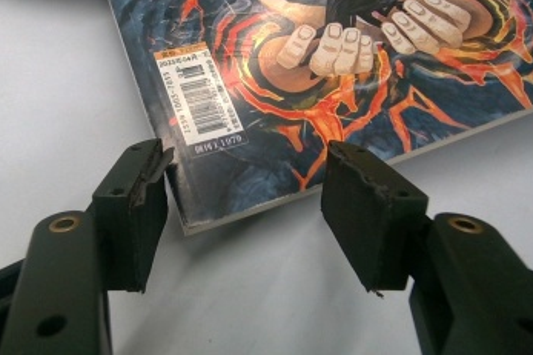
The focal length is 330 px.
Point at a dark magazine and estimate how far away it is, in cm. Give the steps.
Pixel: (327, 85)
Edges: (146, 110), (524, 110)
Span in pixels = 524 - 146 = 378 px
Physical span ≈ 13.0 cm
Depth = focal length * physical span / span in pixels = 330 * 13.0 / 378 = 11.3 cm
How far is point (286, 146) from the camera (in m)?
0.10
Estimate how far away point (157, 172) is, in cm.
8.6
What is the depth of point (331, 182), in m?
0.09
